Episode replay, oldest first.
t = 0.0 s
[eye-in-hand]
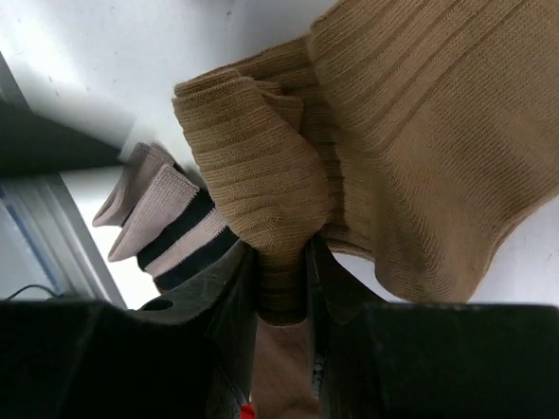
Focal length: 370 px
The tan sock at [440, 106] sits 8 cm from the gripper's fingertips.
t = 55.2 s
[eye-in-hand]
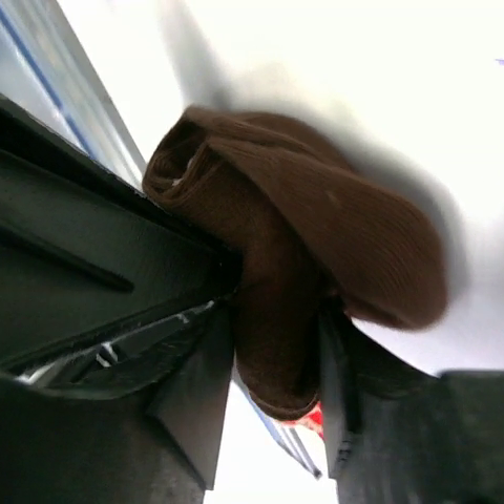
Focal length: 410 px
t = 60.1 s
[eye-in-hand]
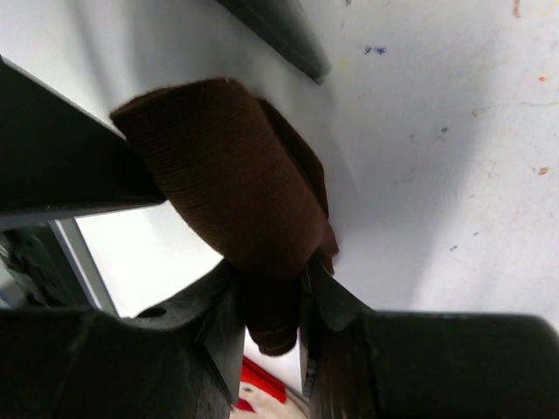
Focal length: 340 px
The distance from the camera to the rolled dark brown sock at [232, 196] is 10 cm.
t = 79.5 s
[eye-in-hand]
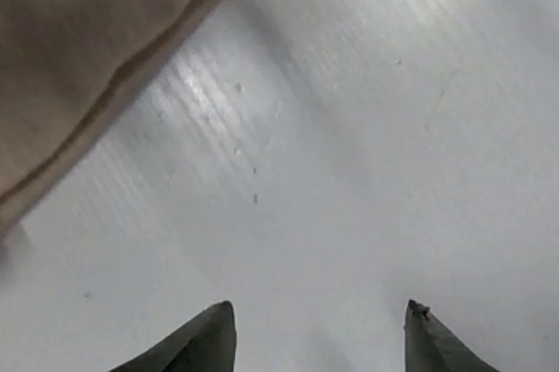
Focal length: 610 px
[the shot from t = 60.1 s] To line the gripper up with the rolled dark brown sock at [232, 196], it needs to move 1 cm left.
